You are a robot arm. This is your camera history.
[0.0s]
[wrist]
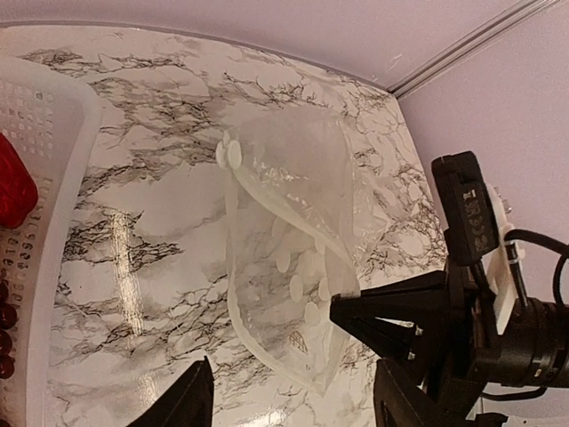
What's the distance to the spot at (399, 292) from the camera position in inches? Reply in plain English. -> Estimated at 7.0 in.
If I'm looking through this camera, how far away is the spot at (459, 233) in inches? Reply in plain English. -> Estimated at 5.0 in.
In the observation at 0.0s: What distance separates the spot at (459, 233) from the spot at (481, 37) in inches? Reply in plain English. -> 25.4 in or so.
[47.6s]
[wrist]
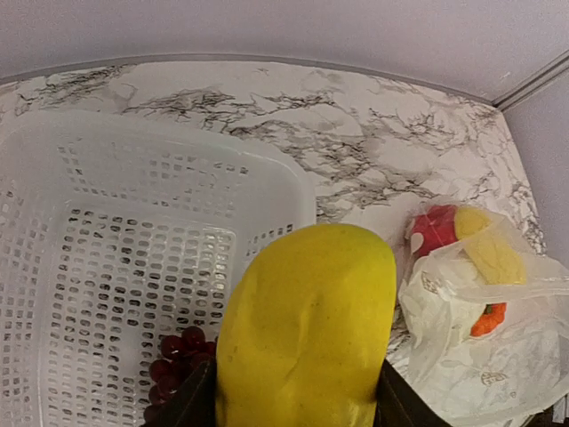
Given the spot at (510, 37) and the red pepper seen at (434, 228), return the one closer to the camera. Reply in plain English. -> The red pepper seen at (434, 228) is in front.
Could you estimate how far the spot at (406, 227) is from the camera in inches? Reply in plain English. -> The depth is 15.0 in.
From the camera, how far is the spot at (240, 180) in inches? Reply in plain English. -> Looks like 9.2 in.
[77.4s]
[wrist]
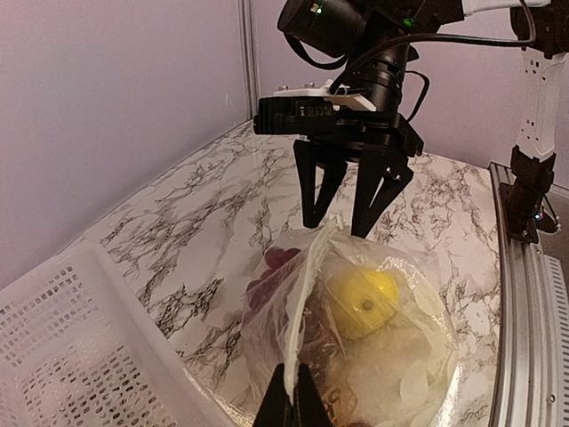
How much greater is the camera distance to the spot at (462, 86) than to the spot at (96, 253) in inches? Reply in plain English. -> The spot at (462, 86) sits 11.7 in further back.
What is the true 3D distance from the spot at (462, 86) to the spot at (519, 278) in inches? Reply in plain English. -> 18.8 in or so.
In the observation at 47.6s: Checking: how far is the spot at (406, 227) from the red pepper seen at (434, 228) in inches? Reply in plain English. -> 2.3 in
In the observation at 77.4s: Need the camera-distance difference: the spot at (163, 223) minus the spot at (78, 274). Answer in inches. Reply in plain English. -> About 7.7 in further away.
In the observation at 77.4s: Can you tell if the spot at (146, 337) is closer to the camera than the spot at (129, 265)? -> yes
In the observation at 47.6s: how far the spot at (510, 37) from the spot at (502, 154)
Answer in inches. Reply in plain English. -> It's about 10.1 in.
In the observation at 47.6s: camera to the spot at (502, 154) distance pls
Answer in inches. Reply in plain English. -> It's roughly 21.2 in from the lens.
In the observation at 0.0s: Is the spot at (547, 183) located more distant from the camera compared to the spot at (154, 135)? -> yes
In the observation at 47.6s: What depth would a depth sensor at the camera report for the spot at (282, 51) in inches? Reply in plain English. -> Maybe 15.6 in.
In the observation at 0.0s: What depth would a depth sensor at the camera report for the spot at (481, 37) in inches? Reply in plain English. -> 19.2 in from the camera.
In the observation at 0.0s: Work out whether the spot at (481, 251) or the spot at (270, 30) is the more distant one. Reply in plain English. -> The spot at (270, 30), by depth.
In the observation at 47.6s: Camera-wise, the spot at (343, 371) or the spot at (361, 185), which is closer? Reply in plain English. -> The closer one is the spot at (343, 371).
